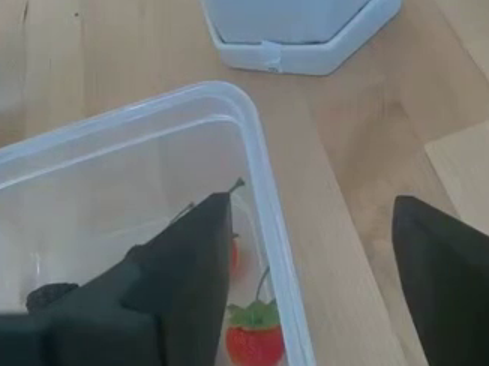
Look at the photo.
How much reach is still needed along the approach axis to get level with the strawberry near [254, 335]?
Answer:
70 millimetres
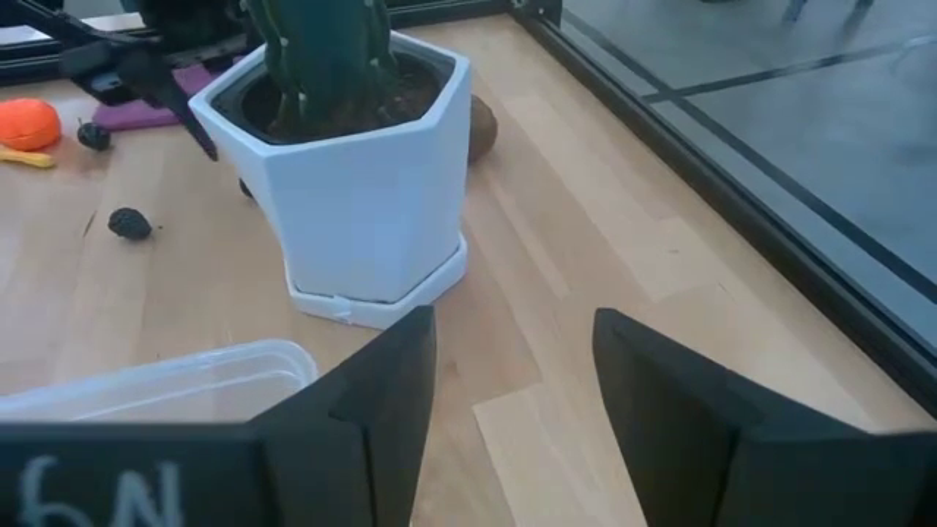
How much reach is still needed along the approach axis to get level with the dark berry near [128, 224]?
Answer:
243 millimetres
